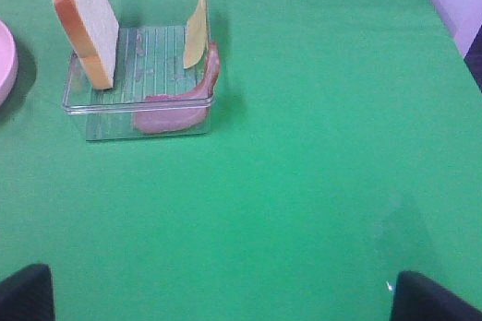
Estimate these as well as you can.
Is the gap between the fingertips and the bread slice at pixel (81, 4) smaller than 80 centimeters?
Yes.
